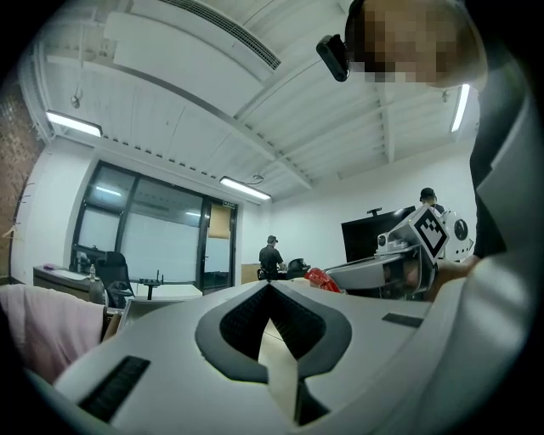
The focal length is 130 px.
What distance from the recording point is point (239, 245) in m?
3.306

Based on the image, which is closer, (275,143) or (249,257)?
(275,143)

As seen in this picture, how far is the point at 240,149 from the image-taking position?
81.71 inches

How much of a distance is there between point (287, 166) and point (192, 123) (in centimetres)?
175.8

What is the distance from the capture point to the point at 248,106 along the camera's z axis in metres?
1.349

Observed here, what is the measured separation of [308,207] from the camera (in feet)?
10.306

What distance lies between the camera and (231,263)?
326.9 centimetres

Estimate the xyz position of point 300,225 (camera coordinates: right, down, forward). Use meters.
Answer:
(0.734, 0.228, 3.199)

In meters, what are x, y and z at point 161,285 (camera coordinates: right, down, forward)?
(-2.102, 1.306, 1.815)

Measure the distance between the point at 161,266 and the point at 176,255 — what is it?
1.264 ft

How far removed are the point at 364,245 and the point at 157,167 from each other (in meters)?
3.970

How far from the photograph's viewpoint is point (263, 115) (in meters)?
1.486

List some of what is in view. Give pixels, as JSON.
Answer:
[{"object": "packet", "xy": [320, 278]}]

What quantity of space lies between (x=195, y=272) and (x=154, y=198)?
1.892 meters

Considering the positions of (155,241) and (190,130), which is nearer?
(190,130)

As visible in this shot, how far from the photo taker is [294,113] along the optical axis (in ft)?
4.773

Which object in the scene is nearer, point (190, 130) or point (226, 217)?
point (190, 130)

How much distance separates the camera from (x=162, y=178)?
7.482ft
